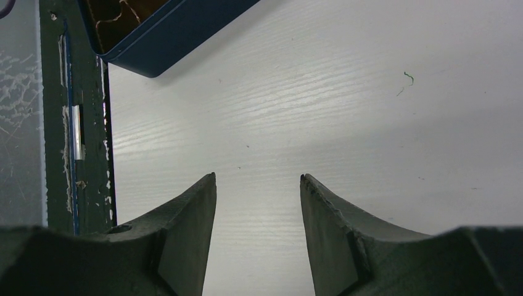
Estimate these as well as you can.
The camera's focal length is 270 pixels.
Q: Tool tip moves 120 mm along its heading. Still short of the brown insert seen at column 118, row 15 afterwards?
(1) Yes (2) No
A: 1
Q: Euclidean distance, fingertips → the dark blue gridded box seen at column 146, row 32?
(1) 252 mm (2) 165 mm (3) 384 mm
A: 2
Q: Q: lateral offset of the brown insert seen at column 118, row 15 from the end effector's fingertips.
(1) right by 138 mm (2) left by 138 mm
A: 2
